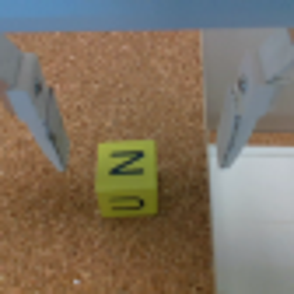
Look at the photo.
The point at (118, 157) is 1.3 inches above the work surface.
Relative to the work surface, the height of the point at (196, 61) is 0.0 inches.
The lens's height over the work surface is 8.6 inches.
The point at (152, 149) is 1.3 inches above the work surface.
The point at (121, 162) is 1.3 inches above the work surface.
